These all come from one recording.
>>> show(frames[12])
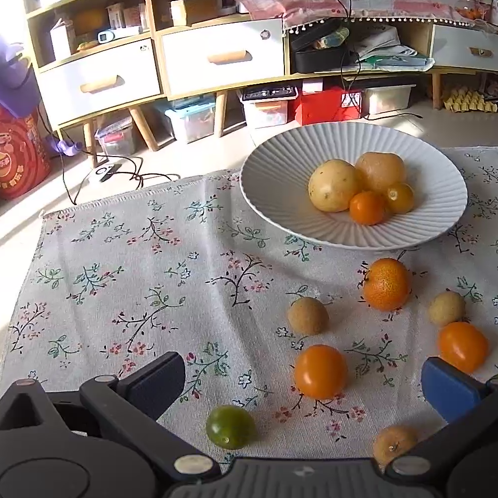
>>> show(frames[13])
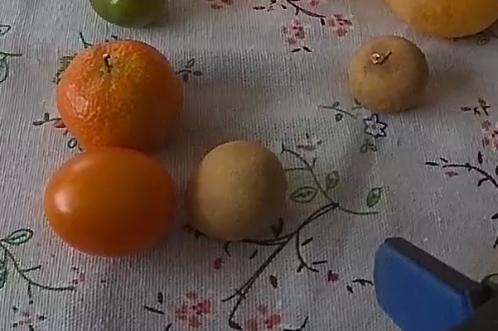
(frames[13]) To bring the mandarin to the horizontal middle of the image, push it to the right.
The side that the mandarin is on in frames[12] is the right.
